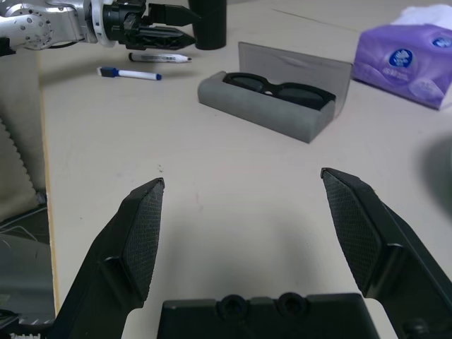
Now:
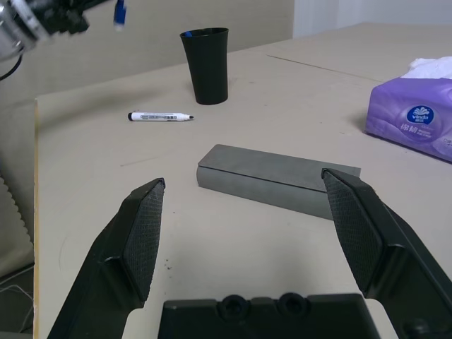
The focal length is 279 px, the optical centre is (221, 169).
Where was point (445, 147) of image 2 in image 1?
[419, 90]
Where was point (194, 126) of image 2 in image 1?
[192, 71]
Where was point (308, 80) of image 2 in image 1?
[306, 33]
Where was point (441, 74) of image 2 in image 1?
[426, 20]
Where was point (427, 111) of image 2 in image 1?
[407, 55]
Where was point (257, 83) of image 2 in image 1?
[256, 34]
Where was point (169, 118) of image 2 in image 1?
[168, 59]
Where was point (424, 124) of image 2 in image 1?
[403, 67]
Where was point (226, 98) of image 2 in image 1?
[224, 45]
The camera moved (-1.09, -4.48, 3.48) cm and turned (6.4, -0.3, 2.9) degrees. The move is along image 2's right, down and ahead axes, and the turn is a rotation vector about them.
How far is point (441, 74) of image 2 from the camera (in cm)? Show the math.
Match in image 1: (426, 20)
Lens distortion: small
With the camera's turn undone = (426, 20) rotated by (-6.4, 0.3, -2.9) degrees = (411, 48)
Shift in x = 411 - 441 = -30 px
Pixels from centre = 411 - 221 = 190 px
Depth = (focal length * move right - pixels from centre * move ahead) / shift = (279 * (-1.09) - 190 * 3.48) / (-30) = (-304.11 - 661.2) / (-30) = -965.31 / (-30) = 32.2 cm
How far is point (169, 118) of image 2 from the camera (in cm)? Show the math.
Match in image 1: (168, 59)
Lens distortion: small
With the camera's turn undone = (168, 59) rotated by (-6.4, 0.3, -2.9) degrees = (167, 96)
Shift in y = 96 - 118 = -22 px
Pixels from centre = 96 - 169 = -73 px
Depth = (focal length * move down - pixels from centre * move ahead) / shift = (279 * (-4.48) - (-73) * 3.48) / (-22) = (-1249.92 - (-254.04)) / (-22) = -995.88 / (-22) = 45.3 cm
